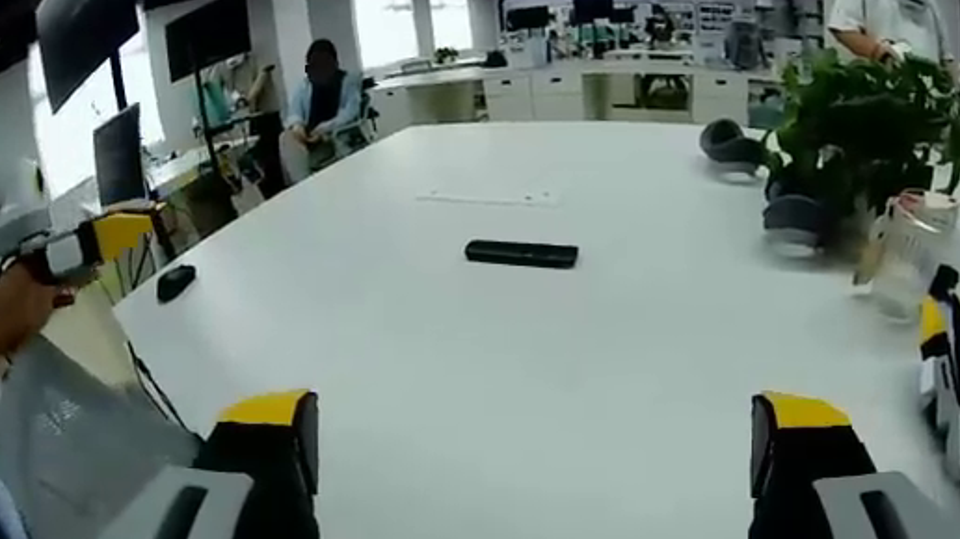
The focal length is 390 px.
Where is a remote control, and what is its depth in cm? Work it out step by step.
Location: (521, 253)
Edge pixels: (464, 249), (575, 258)
Size in the image = sqrt((575 - 464)**2 + (258 - 249)**2) = 111 px
Physical size ~ 15.0 cm
Distance = focal length * physical size / size in the image = 390 * 15.0 / 111 = 52.7 cm
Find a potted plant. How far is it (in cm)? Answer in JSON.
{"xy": [856, 129], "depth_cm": 37.9}
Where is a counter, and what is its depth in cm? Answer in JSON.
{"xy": [559, 389], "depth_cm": 31.5}
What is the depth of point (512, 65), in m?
2.829
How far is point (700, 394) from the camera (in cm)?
28.8
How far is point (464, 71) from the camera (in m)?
3.220
